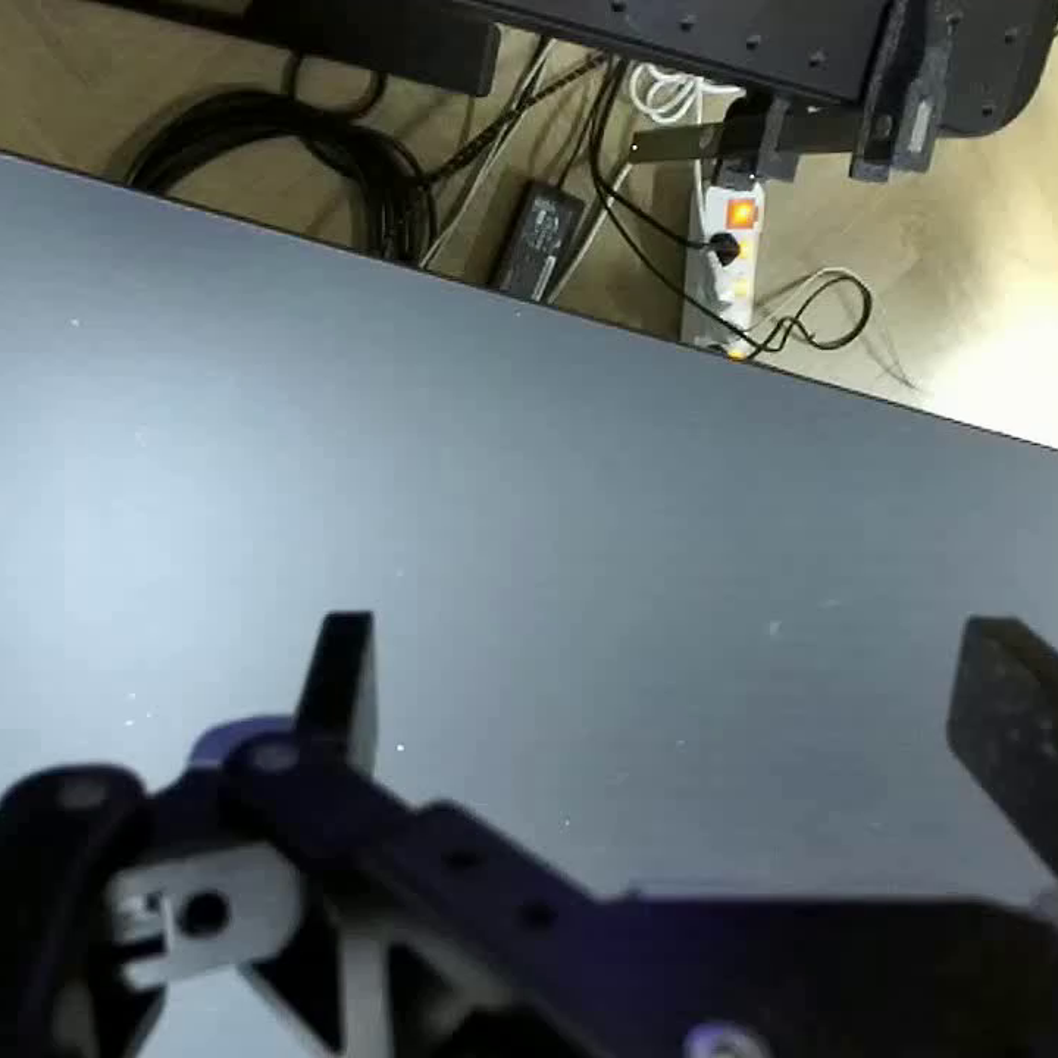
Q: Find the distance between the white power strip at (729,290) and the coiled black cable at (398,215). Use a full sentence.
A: The coiled black cable at (398,215) lies at a distance from the white power strip at (729,290) of about 17.7 inches.
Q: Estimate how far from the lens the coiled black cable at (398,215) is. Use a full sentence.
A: The coiled black cable at (398,215) sits 50.3 inches from the camera.
